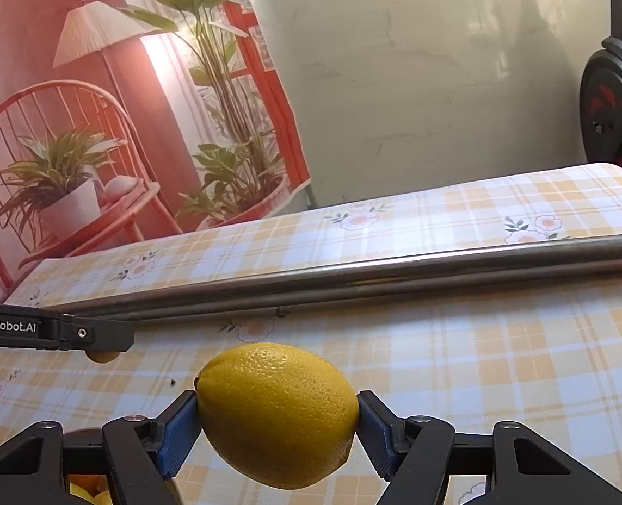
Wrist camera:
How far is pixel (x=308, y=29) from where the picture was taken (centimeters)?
about 117.4 centimeters

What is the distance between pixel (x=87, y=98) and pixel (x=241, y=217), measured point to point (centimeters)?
about 53.3 centimeters

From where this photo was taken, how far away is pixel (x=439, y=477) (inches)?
about 2.6 inches

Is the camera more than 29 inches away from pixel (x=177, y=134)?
yes

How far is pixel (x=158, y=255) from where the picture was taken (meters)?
about 0.491 meters

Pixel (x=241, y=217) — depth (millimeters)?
about 1120 millimeters

